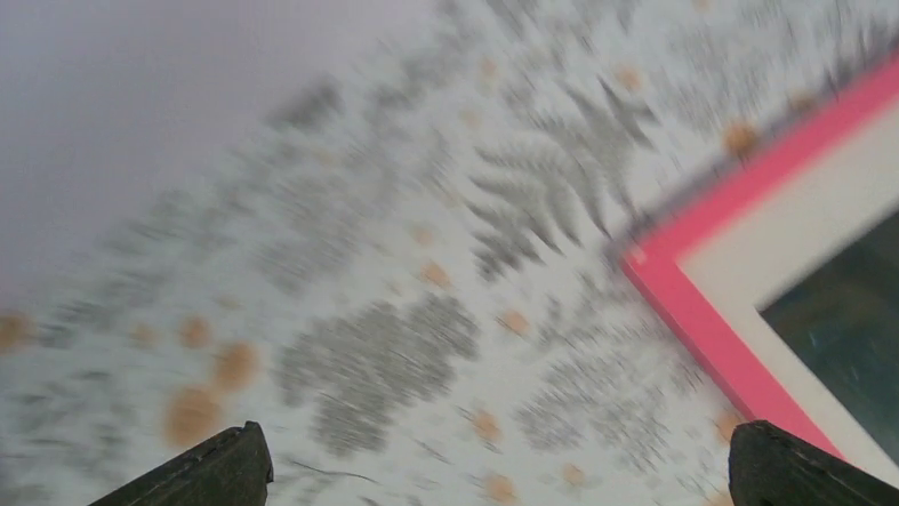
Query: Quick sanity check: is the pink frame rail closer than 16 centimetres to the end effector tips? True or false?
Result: False
